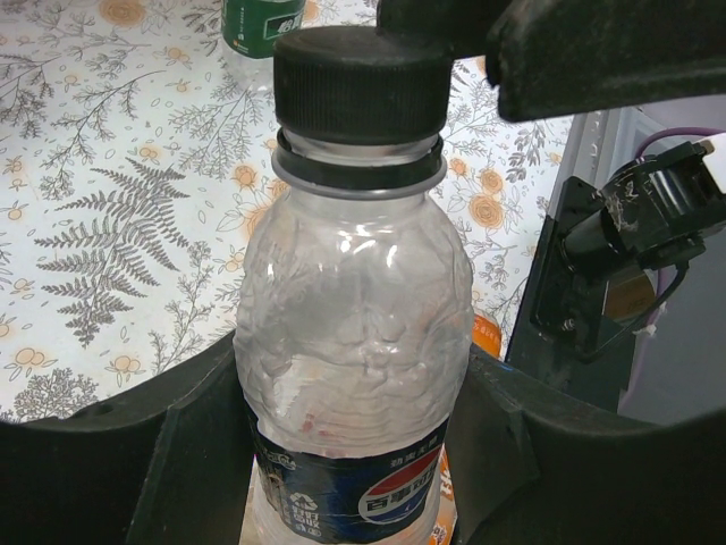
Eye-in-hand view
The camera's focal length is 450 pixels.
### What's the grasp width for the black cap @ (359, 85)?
2.7 centimeters

